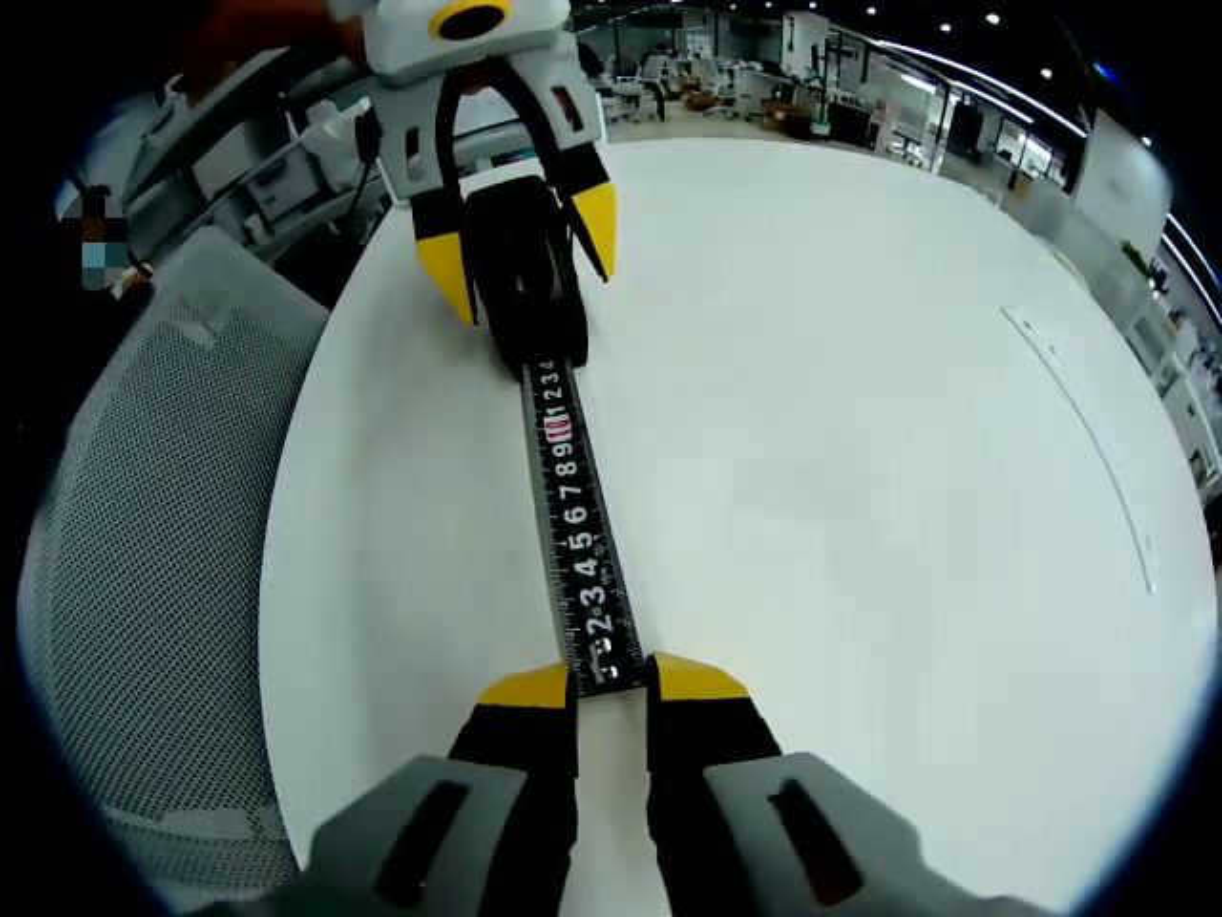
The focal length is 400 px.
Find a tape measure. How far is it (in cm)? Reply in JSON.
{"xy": [592, 610], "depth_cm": 12.5}
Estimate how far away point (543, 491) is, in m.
0.15
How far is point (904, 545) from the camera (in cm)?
13.6
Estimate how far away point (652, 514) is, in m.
0.15
